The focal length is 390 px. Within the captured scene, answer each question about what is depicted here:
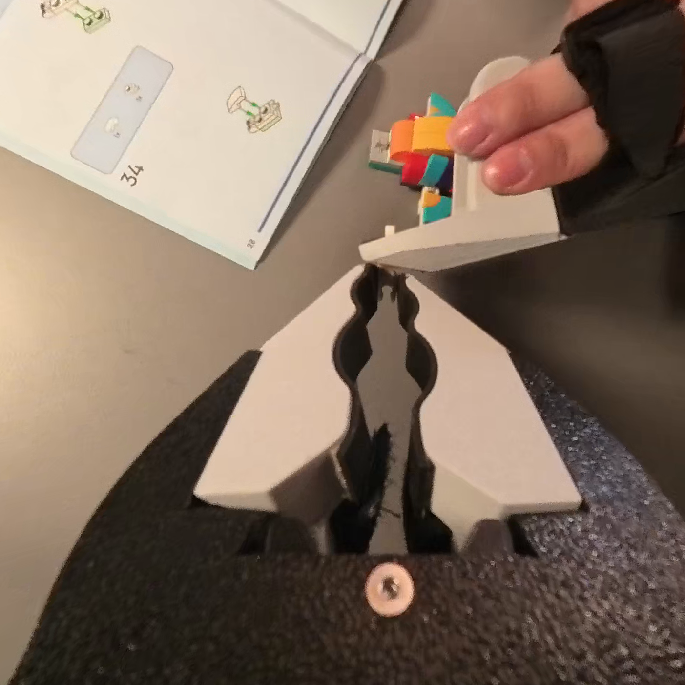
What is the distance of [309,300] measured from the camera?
0.593ft

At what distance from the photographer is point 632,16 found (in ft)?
0.26

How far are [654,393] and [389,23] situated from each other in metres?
0.24

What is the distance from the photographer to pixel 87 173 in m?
0.17

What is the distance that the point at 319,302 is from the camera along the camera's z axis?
0.384 ft

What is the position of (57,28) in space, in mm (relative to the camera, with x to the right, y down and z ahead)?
(-116, -131, 168)

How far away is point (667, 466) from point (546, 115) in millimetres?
202

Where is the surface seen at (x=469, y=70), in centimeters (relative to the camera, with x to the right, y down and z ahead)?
(7.2, -15.3, 20.3)

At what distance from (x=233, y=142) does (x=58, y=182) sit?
0.07m

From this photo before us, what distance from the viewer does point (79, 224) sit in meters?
0.17

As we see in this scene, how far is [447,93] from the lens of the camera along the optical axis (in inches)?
7.86

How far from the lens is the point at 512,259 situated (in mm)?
197

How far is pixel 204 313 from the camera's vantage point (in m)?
0.17

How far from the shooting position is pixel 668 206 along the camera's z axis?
9.1cm

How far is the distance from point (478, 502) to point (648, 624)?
25 millimetres

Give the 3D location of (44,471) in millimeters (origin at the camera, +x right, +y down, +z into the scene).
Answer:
(-107, 46, 162)

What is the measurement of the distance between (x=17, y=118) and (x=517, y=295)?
23.3 centimetres
